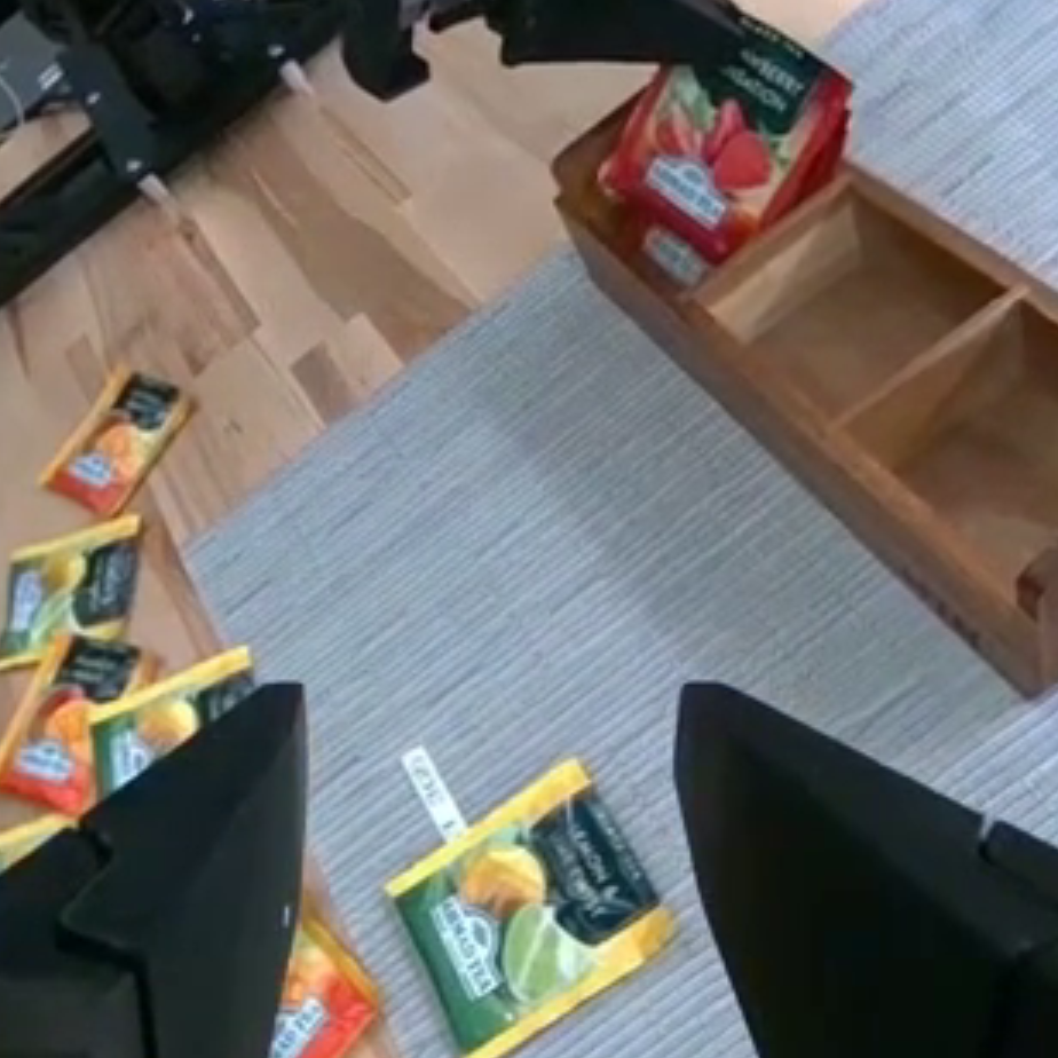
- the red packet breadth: 6.6cm
